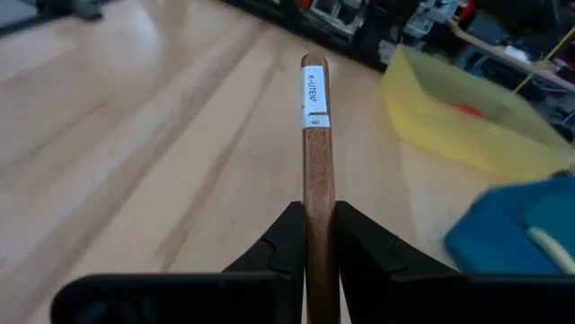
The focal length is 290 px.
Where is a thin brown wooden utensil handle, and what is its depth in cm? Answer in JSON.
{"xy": [322, 279], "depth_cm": 9.2}
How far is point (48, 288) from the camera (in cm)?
15.6
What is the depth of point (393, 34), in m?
0.520
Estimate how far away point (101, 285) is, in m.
0.035
